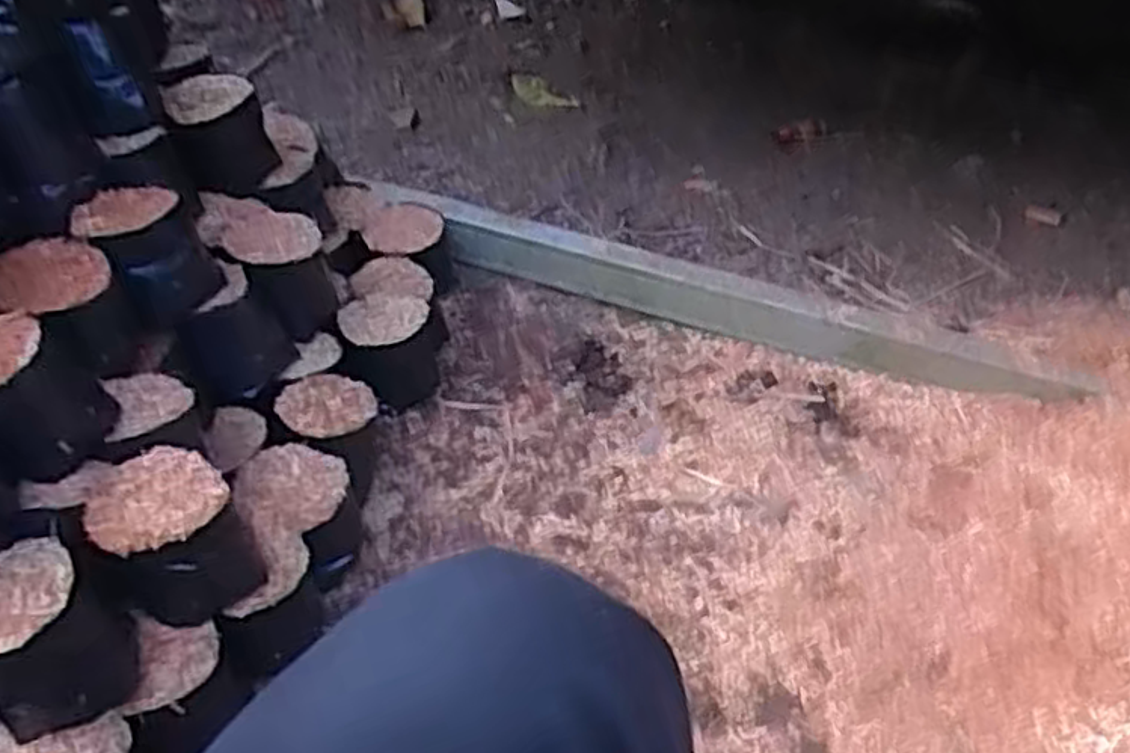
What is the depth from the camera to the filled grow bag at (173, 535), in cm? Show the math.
Edge pixels: (129, 459), (220, 614)
Real size across the line of sight ≈ 13.9 cm
Size in the image = sqrt((220 - 129)^2 + (614 - 459)^2) = 180 px
Focal length ≈ 980 px
Distance = focal length * real size / size in the image = 980 * 13.9 / 180 = 75.7 cm
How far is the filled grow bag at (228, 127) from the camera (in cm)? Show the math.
Edge pixels: (201, 73), (244, 197)
Real size across the line of sight ≈ 14.0 cm
Size in the image = sqrt((244 - 201)^2 + (197 - 73)^2) = 131 px
Distance = focal length * real size / size in the image = 980 * 14.0 / 131 = 104.7 cm
